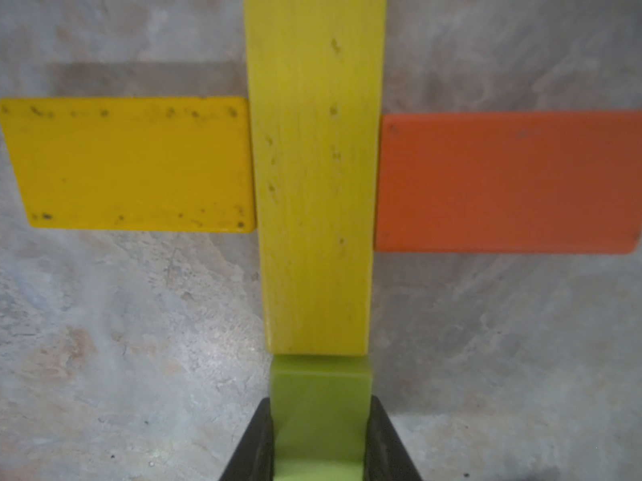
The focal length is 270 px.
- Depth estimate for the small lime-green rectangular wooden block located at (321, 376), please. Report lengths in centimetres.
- Roughly 7.3 cm
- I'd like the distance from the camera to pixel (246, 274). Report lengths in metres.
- Roughly 0.086 m
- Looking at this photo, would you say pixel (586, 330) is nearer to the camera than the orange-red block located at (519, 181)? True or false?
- False
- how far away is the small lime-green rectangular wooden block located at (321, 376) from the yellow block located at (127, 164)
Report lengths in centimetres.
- Roughly 7.1 cm
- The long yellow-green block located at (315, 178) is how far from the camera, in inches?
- Roughly 2.5 in
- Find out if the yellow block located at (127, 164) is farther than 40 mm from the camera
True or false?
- True
